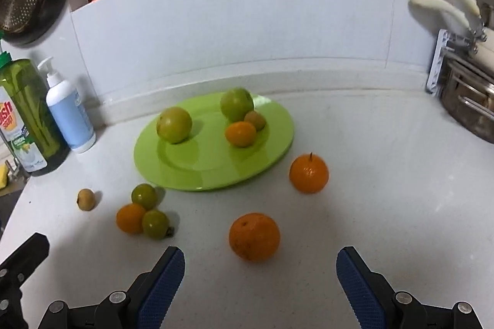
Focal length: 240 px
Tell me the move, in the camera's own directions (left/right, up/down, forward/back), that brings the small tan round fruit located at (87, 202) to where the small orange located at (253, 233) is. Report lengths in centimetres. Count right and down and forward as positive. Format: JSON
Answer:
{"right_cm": 21.1, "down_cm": 1.5, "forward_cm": -5.7}
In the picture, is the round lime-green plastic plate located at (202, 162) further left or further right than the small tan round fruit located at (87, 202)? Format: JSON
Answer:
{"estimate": "right"}
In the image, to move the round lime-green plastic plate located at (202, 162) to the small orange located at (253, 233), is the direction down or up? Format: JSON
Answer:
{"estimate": "down"}
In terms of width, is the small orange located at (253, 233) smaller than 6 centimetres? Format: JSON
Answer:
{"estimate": true}
